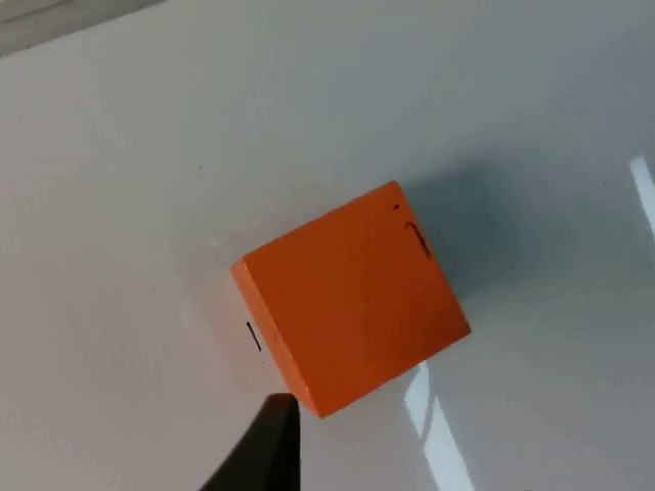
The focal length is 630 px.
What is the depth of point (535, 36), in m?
0.263
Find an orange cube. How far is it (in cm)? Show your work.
Location: (351, 301)
Opposite edges: (311, 221), (390, 378)
Apparent span = sqrt((390 - 311)^2 + (378 - 221)^2) = 176 px
True span: about 5.0 cm
Depth = focal length * true span / apparent span = 630 * 5.0 / 176 = 17.9 cm
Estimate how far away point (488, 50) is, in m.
0.258
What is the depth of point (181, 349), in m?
0.220
